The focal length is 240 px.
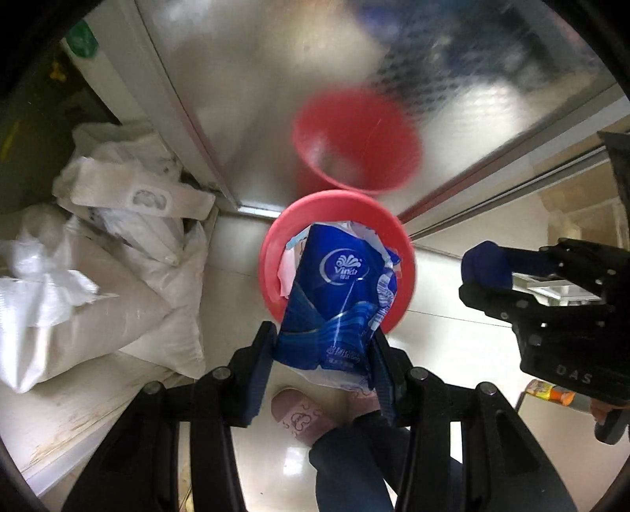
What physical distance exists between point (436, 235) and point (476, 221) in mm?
129

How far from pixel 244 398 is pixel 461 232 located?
17.60 inches

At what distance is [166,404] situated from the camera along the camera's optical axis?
60mm

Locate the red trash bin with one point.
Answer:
[272,252]

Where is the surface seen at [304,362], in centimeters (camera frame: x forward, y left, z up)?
(9.4, 0.5, -4.1)

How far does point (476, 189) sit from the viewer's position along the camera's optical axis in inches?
9.07

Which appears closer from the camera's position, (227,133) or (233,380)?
(233,380)

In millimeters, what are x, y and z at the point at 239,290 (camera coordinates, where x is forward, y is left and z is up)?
(487, 160, -55)

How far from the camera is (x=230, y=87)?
13.6 cm

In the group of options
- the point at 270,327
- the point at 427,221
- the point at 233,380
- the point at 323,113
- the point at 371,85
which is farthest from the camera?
the point at 427,221

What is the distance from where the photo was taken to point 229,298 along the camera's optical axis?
0.481m

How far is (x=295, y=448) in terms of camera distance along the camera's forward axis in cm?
45.8

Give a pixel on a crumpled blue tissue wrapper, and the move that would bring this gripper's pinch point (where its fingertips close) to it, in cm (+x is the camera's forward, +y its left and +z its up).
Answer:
(339, 299), offset (-3.5, -0.9, 2.0)

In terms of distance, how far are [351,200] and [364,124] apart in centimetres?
11.5

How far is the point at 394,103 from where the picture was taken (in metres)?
0.143

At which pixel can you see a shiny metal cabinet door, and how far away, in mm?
(276, 99), 151 mm

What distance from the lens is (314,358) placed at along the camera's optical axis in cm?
9.2

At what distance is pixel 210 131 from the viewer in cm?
19.9

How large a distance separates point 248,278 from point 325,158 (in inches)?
12.80

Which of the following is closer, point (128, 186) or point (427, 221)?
point (128, 186)
